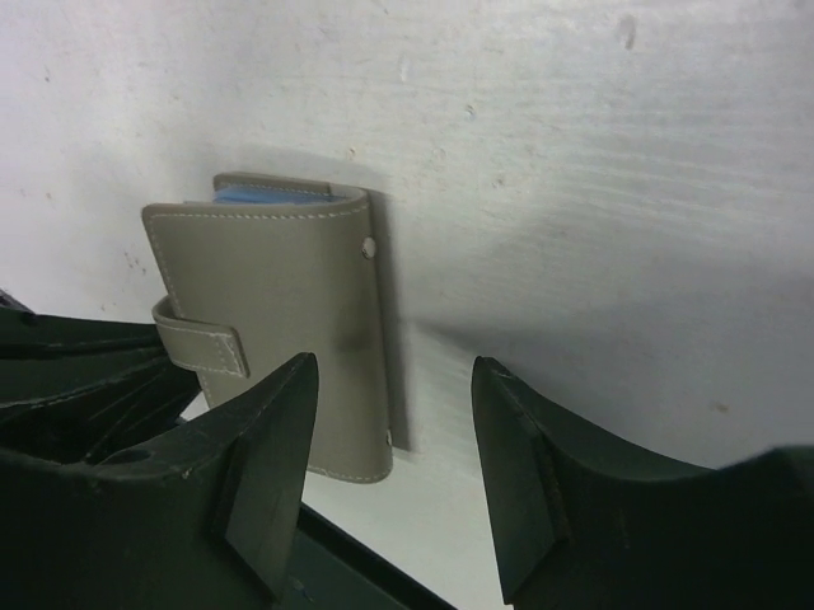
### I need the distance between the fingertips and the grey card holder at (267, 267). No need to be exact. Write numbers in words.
Five centimetres.

